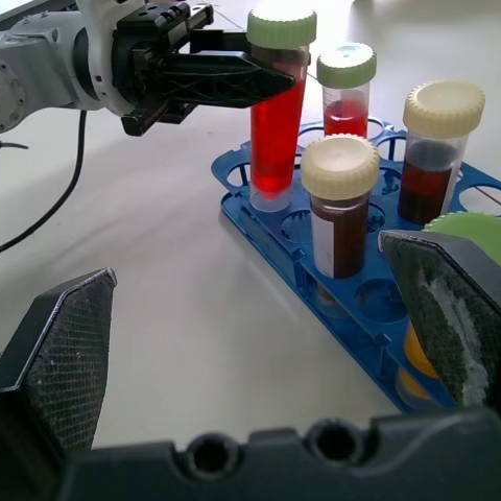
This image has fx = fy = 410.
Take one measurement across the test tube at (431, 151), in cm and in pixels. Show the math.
True span ≈ 7.5 cm
Edge pixels: (413, 221), (451, 80)
Apparent span = √((451 - 413)² + (221 - 80)²) = 146 px
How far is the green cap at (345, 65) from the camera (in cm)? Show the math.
True span ≈ 3.2 cm
Edge pixels: (317, 65), (376, 65)
Apparent span = 376 - 317 = 59 px
Distance from the camera = focal length · true span / apparent span = 410 · 3.2 / 59 = 22.2 cm
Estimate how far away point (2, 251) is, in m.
0.333
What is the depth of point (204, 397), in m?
0.238
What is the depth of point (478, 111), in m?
0.187
